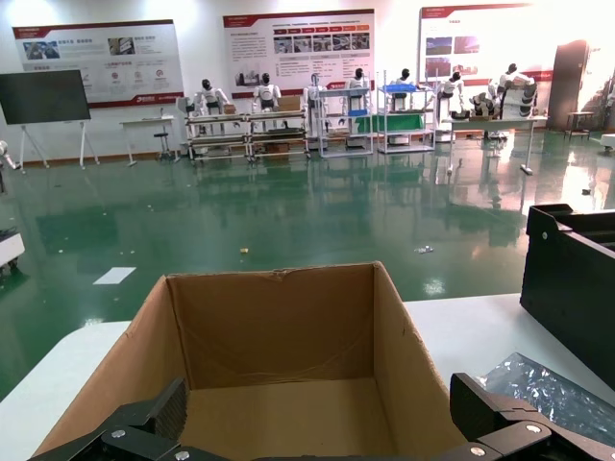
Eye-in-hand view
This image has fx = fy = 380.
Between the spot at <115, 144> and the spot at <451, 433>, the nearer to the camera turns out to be the spot at <451, 433>.
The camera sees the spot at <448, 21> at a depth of 6.43 metres.
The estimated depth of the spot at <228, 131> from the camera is 6.47 metres.
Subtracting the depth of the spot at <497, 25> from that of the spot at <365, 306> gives -6.01 metres.
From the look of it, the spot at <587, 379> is 0.44 metres from the camera.
